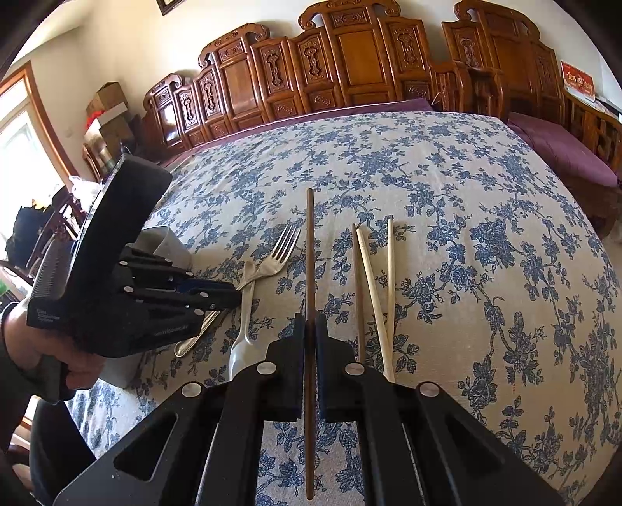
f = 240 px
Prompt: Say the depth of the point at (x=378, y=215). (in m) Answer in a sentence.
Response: In this image, the depth of the point at (x=378, y=215) is roughly 0.250 m.

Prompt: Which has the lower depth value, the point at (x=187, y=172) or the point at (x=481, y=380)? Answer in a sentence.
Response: Of the point at (x=187, y=172) and the point at (x=481, y=380), nearest the camera position is the point at (x=481, y=380).

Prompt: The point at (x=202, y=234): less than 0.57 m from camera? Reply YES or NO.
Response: YES

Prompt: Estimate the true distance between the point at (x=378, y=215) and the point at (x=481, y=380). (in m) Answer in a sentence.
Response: The point at (x=481, y=380) lies at a distance from the point at (x=378, y=215) of about 0.192 m.

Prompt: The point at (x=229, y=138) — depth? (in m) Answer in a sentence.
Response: The camera sees the point at (x=229, y=138) at a depth of 1.194 m.

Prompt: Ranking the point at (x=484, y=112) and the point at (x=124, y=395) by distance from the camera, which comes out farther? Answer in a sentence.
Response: Comparing how far the point at (x=484, y=112) and the point at (x=124, y=395) are from the camera, the farther is the point at (x=484, y=112).

